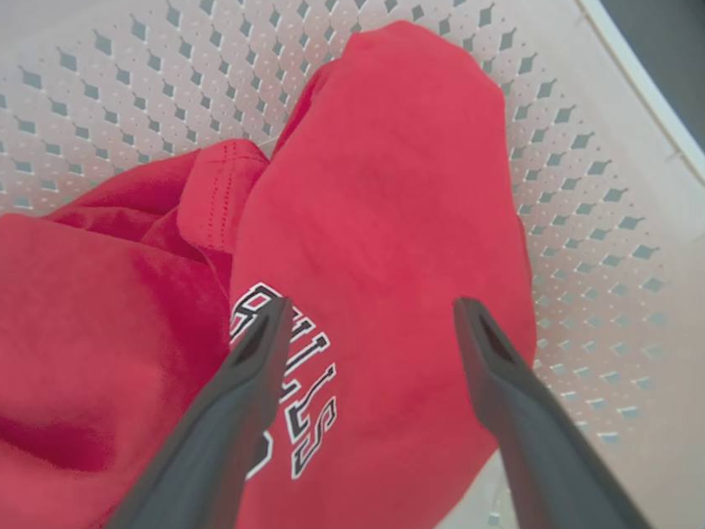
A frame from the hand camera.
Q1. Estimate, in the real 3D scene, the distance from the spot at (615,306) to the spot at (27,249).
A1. 21.3 centimeters

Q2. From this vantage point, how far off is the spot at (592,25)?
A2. 11.4 centimeters

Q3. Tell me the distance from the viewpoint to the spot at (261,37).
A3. 16.7 centimeters

